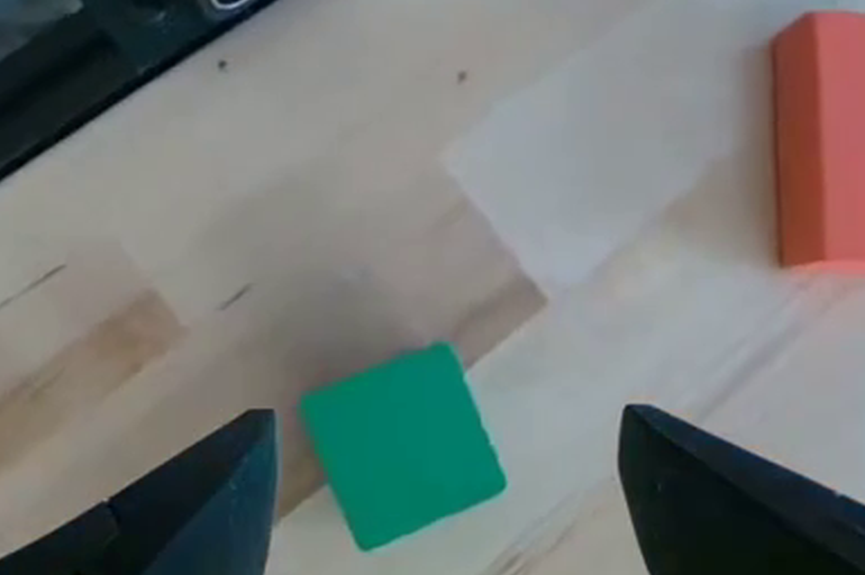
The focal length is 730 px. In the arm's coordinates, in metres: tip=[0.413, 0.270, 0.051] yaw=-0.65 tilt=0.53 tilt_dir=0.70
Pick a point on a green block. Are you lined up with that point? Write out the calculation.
Green block: at (396, 425)
Spot straight below the gripper: (428, 436)
Offset right in the image ≈ -0.006 m
Offset up in the image ≈ 0.002 m
Image right, in the arm's axes = (cos(yaw), sin(yaw)) = (cos(-0.65), sin(-0.65)) = (0.796, -0.605)
Image up, in the arm's axes = (-sin(yaw), cos(yaw)) = (0.605, 0.796)
Move = offset right · image right + offset up · image up = -0.006 · (0.796, -0.605) + 0.002 · (0.605, 0.796) = (-0.004, 0.005) m
Goal = tip + move = (0.413, 0.270) + (-0.004, 0.005) = (0.409, 0.275) m
Length of the move = √((-0.004)² + 0.005²) = 0.006 m
Lined up (within 0.02 m)? 0.006 < 0.02, so yes
